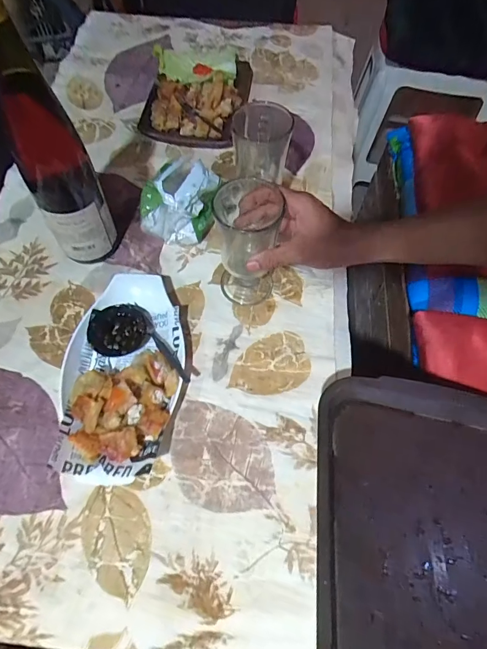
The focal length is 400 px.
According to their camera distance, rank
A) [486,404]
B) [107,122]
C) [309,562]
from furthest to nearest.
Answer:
[107,122] > [486,404] > [309,562]

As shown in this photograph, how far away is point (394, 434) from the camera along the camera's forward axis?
410 millimetres

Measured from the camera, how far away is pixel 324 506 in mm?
325

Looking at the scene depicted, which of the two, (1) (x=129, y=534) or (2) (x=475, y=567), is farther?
(1) (x=129, y=534)

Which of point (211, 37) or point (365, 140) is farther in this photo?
point (365, 140)

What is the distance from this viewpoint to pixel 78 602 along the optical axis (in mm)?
355

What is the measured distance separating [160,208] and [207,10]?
34.93 inches

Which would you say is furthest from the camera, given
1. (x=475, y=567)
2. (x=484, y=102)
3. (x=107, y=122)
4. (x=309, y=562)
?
(x=484, y=102)

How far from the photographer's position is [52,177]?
0.416m

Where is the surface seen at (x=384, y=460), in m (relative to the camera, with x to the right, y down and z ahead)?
(0.139, 0.134, 0.390)

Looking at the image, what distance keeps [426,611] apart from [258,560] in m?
0.145

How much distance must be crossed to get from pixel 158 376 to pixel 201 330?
0.083 meters

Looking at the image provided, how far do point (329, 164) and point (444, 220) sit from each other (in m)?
0.326

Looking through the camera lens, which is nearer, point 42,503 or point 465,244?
point 465,244

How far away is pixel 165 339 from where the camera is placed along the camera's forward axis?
0.470 meters

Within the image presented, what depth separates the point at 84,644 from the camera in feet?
1.158

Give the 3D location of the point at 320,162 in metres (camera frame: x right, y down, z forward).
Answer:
(0.122, -0.255, 0.624)

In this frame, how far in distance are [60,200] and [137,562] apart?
0.380 metres

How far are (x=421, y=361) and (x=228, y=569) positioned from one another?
359mm

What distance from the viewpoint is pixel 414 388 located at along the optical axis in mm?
436

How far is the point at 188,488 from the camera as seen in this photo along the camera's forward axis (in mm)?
402

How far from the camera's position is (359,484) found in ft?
1.208

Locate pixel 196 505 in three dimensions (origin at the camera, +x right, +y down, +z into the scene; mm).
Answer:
(-47, 181, 396)
